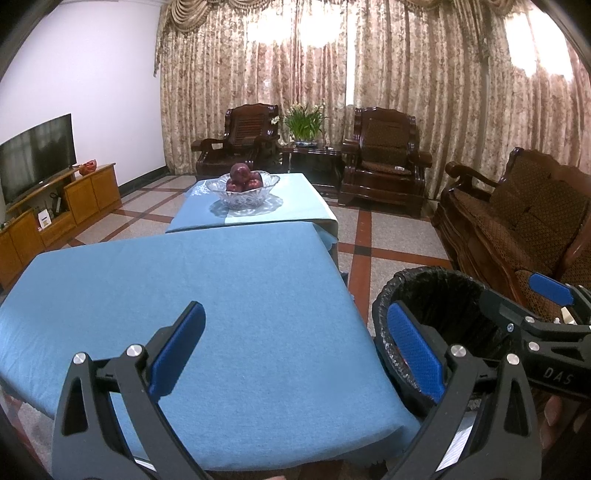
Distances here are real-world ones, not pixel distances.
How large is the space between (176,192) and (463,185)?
10.241 feet

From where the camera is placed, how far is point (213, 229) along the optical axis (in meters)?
0.66

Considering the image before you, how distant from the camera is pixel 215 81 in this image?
2.48m

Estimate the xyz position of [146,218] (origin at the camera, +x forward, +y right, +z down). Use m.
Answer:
(1.926, -1.517, -0.243)

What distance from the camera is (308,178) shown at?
7.800 ft

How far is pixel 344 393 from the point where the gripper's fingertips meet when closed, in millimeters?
230

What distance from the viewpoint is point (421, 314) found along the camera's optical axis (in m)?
0.47

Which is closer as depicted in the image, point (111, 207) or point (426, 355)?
point (426, 355)

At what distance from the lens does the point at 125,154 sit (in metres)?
2.51

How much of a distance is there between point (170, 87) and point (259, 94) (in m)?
1.72

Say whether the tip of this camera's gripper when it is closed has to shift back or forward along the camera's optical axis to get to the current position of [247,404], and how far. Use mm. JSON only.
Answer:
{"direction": "forward", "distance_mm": 117}

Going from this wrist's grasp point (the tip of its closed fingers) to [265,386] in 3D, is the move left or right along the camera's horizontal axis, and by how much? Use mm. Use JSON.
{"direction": "left", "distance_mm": 44}

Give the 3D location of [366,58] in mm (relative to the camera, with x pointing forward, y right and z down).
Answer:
(1900, 821, -2143)

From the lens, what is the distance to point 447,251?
1433 millimetres

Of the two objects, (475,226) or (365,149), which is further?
(365,149)

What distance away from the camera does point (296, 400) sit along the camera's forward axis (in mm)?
256

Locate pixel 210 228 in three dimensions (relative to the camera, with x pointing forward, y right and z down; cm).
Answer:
(69.1, -27.5, -4.6)

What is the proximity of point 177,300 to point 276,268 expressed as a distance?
23.0cm

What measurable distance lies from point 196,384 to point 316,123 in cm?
227.5

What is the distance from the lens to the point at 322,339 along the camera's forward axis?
1.140ft

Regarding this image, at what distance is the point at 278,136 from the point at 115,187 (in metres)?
2.22

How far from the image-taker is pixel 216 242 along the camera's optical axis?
1.973 feet

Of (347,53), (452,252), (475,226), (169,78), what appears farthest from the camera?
(169,78)

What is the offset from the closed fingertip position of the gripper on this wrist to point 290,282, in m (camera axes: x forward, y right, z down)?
(0.339, -0.013, 0.048)

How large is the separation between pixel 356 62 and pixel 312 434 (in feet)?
9.83

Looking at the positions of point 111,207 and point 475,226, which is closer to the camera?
point 475,226

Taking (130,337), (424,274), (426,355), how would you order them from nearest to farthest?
(426,355) < (130,337) < (424,274)
